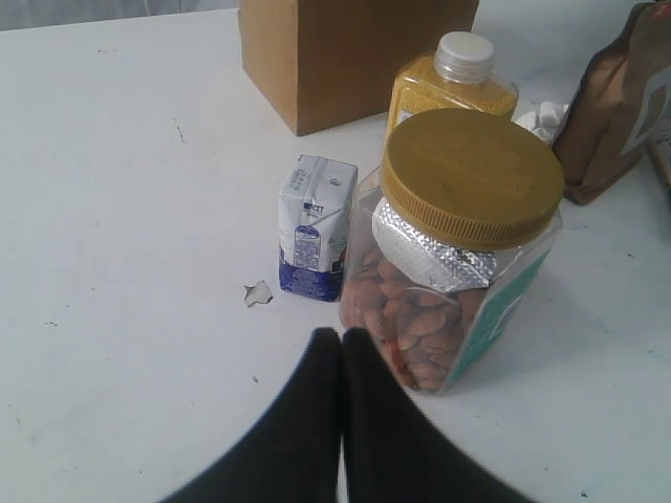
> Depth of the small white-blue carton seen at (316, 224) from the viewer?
327 millimeters
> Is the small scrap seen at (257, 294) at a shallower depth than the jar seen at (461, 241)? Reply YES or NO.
NO
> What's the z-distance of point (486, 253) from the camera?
249 millimeters
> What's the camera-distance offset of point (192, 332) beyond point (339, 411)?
267 millimeters
